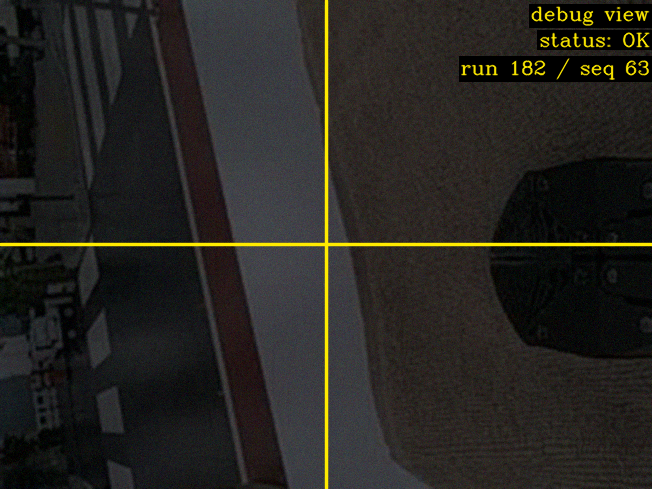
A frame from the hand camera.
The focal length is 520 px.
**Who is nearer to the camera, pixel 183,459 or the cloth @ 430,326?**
The cloth @ 430,326

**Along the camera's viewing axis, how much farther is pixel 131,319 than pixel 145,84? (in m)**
Approx. 1.21 m

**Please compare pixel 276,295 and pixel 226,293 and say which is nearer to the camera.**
Pixel 276,295

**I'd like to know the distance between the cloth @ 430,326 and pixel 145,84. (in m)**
Approx. 3.89 m

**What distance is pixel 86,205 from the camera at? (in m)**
Approx. 6.20 m

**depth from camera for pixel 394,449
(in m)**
Approx. 0.29 m

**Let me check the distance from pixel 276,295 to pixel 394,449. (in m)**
Approx. 0.16 m

